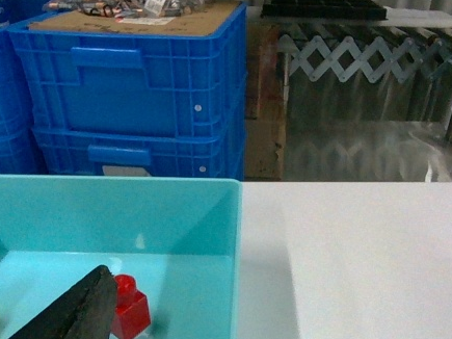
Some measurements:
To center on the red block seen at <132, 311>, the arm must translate left.
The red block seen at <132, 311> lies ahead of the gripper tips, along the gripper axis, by 19 centimeters.
